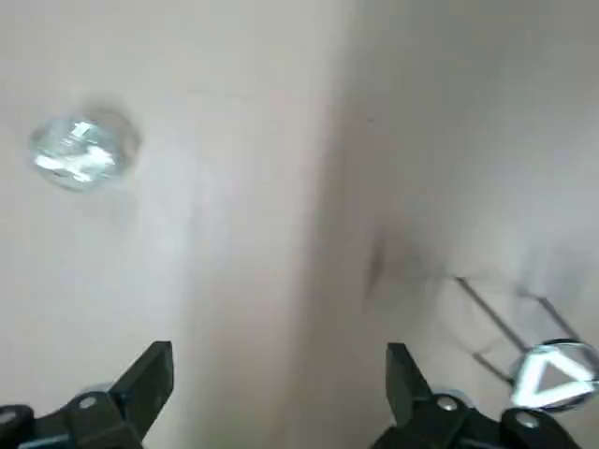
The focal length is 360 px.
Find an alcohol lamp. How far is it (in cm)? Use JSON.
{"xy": [80, 154], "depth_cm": 40.3}
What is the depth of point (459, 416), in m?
0.090
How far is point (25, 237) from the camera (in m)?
0.429
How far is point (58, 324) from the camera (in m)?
0.462
